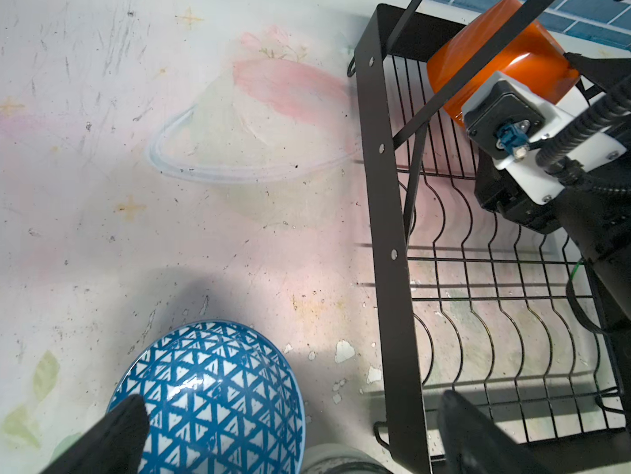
[request] Compute the distance between the fingertips and the dish rack at 470,288. Roughly is fine.
[reply] About 12 inches.
[request] Compute the distance between the fingertips and the blue-and-white geometric bowl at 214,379. Roughly is fine.
[reply] About 6 inches.
